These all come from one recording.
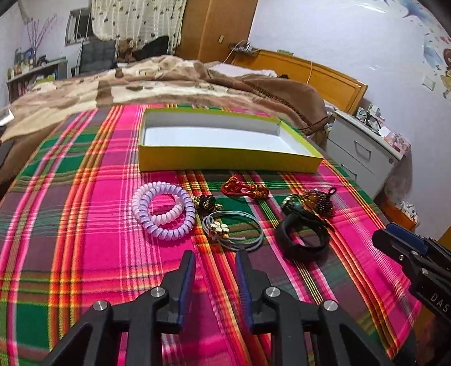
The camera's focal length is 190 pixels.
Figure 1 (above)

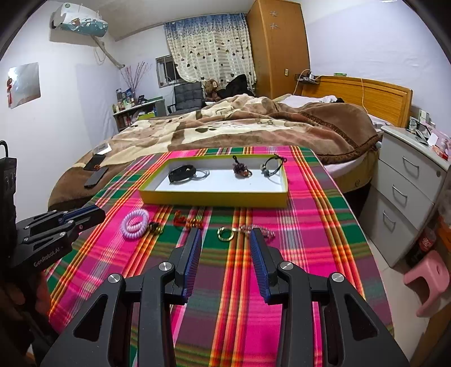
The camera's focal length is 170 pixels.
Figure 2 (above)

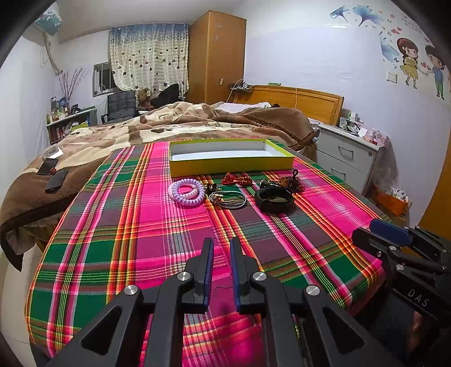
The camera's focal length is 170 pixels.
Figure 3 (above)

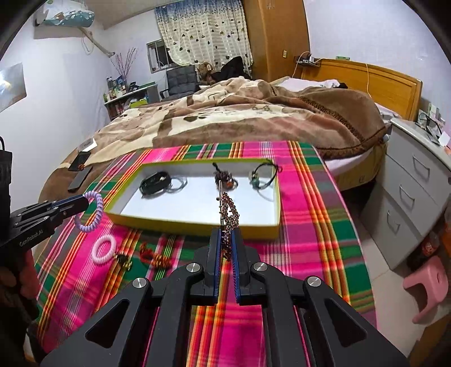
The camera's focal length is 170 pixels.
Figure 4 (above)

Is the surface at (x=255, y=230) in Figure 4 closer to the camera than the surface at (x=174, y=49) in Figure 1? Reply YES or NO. YES
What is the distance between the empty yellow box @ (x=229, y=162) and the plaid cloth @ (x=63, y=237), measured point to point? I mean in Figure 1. 20.5 cm
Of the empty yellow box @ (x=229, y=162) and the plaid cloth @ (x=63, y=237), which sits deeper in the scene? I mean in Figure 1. the empty yellow box
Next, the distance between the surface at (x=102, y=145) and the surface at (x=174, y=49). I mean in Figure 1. 260.2 cm
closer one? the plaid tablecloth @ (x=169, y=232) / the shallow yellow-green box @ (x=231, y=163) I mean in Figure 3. the plaid tablecloth
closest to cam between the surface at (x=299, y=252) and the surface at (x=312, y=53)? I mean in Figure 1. the surface at (x=299, y=252)
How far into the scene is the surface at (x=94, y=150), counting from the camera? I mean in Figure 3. 61.8 cm
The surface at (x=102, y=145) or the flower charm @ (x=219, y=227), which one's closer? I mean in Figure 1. the flower charm @ (x=219, y=227)
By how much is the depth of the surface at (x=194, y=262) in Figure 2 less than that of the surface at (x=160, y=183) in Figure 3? 21.3 cm
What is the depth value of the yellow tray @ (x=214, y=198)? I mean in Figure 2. 29.0 cm
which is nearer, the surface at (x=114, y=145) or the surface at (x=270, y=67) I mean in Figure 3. the surface at (x=114, y=145)
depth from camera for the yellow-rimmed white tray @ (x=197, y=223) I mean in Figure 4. 21.0 cm
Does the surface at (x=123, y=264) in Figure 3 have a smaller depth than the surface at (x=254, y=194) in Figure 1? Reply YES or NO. YES
